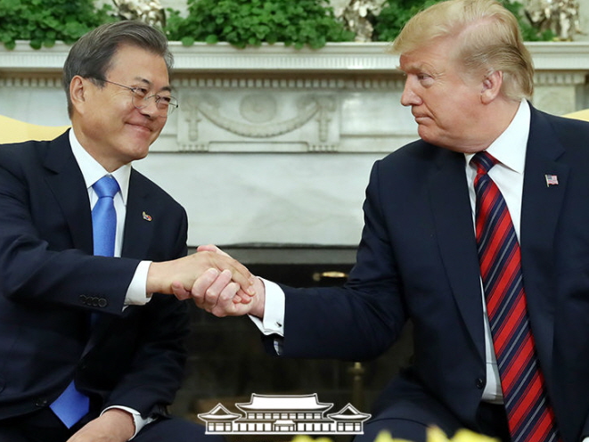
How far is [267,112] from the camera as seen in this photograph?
12.9 ft

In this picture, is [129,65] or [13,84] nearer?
[129,65]

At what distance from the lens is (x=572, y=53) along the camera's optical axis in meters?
3.81

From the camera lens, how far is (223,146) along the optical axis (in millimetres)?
3901

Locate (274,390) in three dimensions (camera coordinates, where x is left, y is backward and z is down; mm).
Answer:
(83, -3747, 713)

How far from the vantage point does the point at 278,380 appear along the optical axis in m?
3.72

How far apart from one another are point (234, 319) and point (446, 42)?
207 cm

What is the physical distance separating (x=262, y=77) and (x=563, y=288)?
2346mm

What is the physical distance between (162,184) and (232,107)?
1.50ft

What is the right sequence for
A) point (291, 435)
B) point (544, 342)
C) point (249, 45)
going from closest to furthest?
point (291, 435)
point (544, 342)
point (249, 45)

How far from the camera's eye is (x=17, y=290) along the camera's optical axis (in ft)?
5.64

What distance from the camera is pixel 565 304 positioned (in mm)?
1732

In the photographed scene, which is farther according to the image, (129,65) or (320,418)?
(129,65)

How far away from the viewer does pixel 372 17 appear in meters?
3.87

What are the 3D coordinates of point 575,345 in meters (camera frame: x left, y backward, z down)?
(-0.54, -1.73, 0.24)

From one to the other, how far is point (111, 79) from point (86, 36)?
15 cm

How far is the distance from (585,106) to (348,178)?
117 cm

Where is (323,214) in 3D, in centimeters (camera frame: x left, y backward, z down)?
(-13, -394, -3)

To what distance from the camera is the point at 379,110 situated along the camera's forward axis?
3951mm

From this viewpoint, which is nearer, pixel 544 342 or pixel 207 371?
pixel 544 342

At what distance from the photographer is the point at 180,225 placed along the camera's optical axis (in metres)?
2.05

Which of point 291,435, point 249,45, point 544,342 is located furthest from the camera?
point 249,45

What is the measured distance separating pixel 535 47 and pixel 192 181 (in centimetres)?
158
